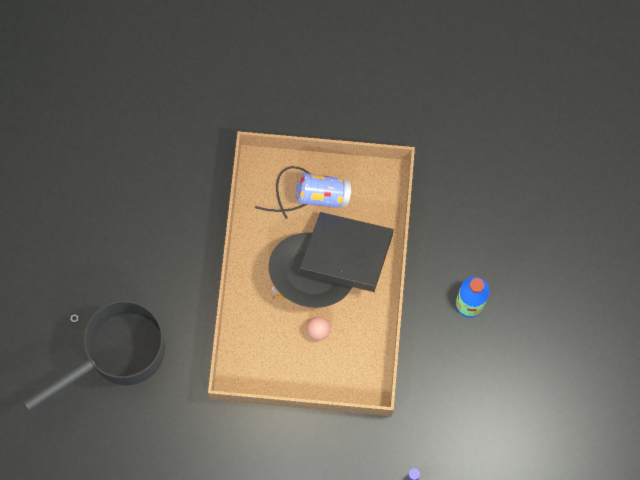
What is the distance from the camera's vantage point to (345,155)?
3.769 metres

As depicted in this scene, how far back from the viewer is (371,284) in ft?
11.718

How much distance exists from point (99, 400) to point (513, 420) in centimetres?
90.7

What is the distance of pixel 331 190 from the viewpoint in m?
3.667

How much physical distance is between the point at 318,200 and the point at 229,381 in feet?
1.467

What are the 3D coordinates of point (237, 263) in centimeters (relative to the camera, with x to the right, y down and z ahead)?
(-18.5, 5.3, 369.5)

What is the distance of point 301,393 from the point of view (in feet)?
11.853

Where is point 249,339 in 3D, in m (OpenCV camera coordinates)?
(-0.156, 0.220, 3.646)

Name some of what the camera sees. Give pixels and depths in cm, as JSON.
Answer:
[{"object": "jar", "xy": [322, 190], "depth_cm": 366.2}]

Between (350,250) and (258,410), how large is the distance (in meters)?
0.405

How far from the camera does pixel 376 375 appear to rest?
362.5 centimetres

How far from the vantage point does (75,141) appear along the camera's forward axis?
377.7 centimetres

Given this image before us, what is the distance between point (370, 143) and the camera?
3701 millimetres

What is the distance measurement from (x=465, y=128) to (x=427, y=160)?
11.8 cm

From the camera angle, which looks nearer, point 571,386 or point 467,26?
point 571,386

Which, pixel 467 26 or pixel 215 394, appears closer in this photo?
pixel 215 394

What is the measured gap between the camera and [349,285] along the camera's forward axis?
3.593 metres
